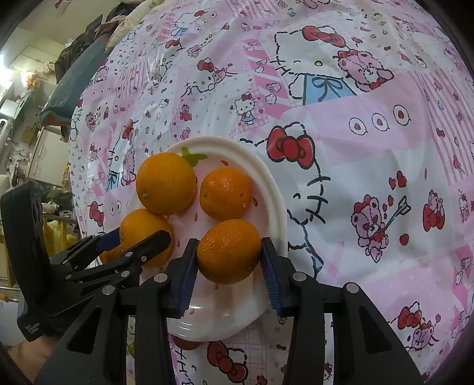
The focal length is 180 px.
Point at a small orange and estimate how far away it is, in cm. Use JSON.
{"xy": [226, 193], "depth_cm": 13.3}
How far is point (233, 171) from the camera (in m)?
0.141
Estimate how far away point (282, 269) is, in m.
0.083
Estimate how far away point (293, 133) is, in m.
0.134
